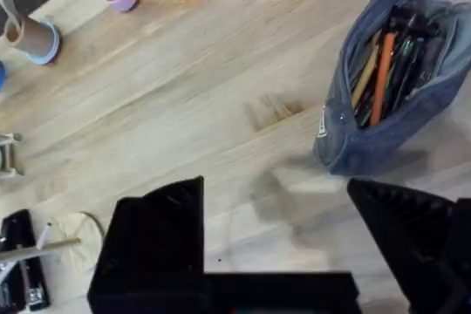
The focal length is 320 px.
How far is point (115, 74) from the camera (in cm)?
55.6
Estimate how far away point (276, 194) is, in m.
0.448
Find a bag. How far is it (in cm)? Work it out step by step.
Pixel: (391, 88)
Opposite edges: (342, 45), (440, 111)
Apparent size = sqrt((440 - 342)^2 + (111 - 45)^2) = 118 px
Actual size ≈ 12.3 cm
Distance from the camera = focal length * actual size / apparent size = 320 * 12.3 / 118 = 33.4 cm
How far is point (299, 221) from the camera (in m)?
0.435
